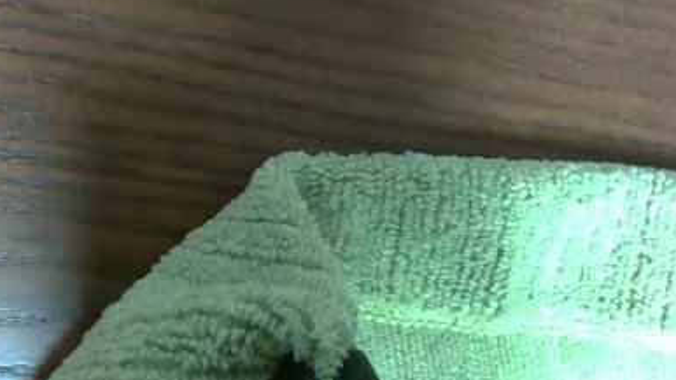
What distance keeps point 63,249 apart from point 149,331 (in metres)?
0.030

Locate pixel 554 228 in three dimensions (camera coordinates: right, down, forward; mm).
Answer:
(53, 9, 142)

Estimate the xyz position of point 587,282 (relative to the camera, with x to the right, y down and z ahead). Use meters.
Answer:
(0.063, 0.024, 0.147)

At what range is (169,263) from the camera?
11.0cm

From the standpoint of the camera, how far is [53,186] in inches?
4.43

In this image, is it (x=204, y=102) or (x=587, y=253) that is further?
(x=587, y=253)

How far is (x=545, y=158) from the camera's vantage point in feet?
0.494

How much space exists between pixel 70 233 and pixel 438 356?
0.088 metres

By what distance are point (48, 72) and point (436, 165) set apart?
85 mm

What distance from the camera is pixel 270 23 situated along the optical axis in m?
0.125

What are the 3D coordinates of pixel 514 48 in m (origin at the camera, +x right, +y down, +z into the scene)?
(0.045, -0.036, 0.146)

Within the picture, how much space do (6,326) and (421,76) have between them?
4.16 inches

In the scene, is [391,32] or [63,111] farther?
[391,32]

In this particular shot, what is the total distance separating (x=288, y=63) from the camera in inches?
5.00

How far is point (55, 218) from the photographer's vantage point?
113 mm

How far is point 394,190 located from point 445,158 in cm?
1.5

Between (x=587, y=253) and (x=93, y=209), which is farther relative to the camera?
(x=587, y=253)

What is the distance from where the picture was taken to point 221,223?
0.374 feet

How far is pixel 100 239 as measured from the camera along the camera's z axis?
116 mm

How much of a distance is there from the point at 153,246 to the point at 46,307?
0.024 meters

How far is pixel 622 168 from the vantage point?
15.0cm
